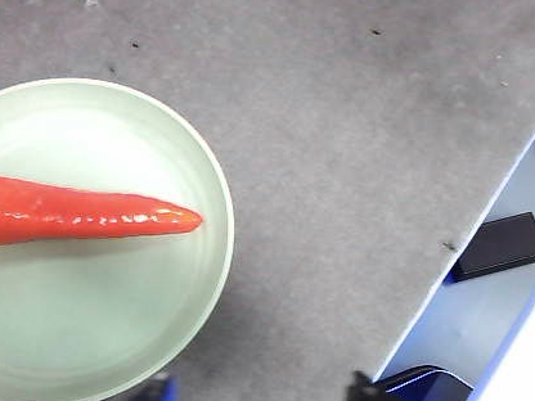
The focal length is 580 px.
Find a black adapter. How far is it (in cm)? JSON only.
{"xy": [511, 242], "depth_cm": 110.2}
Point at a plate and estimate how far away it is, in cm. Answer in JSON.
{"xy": [50, 324], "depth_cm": 34.1}
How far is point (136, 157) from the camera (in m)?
0.366
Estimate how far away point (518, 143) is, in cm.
37.8
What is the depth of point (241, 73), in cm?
39.1
